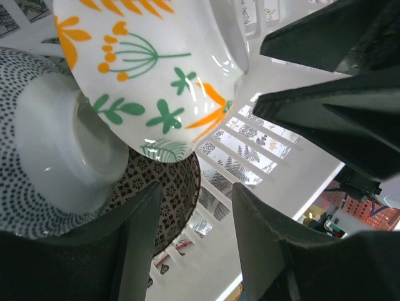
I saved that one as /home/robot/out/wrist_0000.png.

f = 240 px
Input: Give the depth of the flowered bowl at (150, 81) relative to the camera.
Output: Around 106 millimeters.
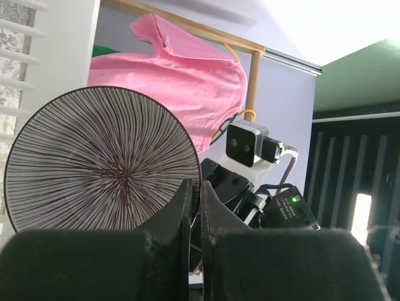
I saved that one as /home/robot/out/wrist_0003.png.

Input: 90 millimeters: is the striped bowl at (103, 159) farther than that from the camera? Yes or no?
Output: Yes.
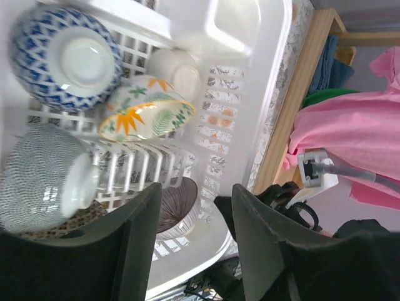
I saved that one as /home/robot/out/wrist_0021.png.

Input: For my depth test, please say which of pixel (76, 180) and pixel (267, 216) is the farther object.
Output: Pixel (76, 180).
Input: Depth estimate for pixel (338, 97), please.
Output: Around 520 millimeters.
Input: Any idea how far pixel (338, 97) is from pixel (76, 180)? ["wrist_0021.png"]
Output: Around 531 millimeters.
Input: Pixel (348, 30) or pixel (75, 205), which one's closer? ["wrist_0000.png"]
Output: Pixel (75, 205).
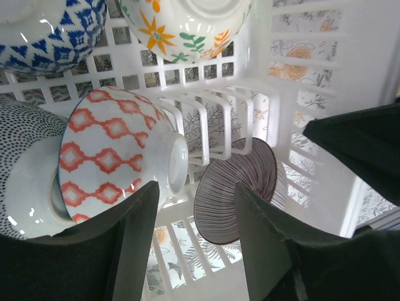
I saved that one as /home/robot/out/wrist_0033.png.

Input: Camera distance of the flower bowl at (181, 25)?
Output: Around 175 millimeters.
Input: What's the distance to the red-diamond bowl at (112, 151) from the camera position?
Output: Around 146 millimeters.
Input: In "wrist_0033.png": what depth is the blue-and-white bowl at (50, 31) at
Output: Around 148 millimeters.
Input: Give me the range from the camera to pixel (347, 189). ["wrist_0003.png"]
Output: Around 2337 millimeters.
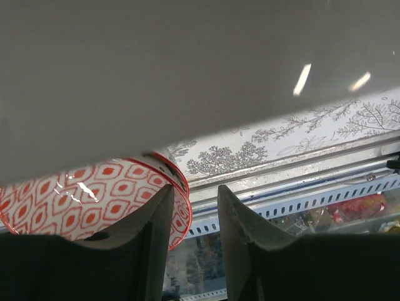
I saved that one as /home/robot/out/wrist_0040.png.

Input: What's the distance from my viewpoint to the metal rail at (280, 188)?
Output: Around 302 millimeters.
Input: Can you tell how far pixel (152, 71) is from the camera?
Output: Around 167 millimeters.
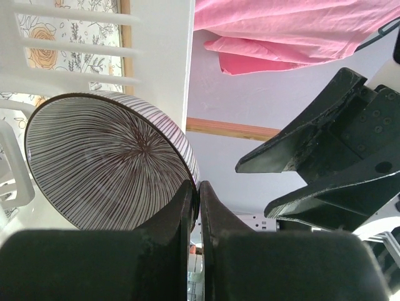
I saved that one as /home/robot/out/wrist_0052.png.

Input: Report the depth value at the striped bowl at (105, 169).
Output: Around 189 millimeters.
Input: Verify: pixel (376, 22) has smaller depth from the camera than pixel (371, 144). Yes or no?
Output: No.
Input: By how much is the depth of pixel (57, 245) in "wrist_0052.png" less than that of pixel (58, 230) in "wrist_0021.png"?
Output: 178 millimeters.
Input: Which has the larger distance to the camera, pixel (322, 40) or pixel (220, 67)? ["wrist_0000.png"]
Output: Pixel (322, 40).
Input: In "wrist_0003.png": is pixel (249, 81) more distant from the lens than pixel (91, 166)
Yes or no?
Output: Yes.
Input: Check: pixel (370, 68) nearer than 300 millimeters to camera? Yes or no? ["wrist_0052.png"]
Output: No.
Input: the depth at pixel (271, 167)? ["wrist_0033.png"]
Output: Around 221 millimeters.
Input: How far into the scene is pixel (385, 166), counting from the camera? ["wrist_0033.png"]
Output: Around 155 millimeters.
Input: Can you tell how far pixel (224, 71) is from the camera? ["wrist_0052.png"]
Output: Around 637 millimeters.
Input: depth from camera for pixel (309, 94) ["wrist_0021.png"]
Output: Around 630 millimeters.
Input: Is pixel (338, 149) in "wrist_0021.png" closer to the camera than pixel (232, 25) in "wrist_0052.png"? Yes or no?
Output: No.
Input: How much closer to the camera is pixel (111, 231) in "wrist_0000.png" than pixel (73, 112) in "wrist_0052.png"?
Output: 81 millimeters.
